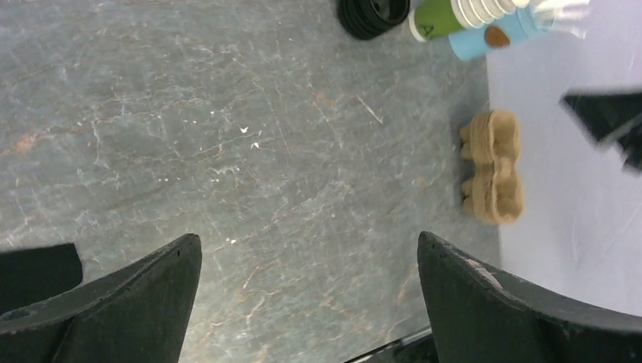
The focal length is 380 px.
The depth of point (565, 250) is 0.777 m.
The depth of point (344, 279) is 0.574 m.
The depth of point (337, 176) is 0.576 m.
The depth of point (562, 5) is 0.653 m.
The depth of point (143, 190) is 0.411 m.
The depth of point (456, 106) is 0.771 m.
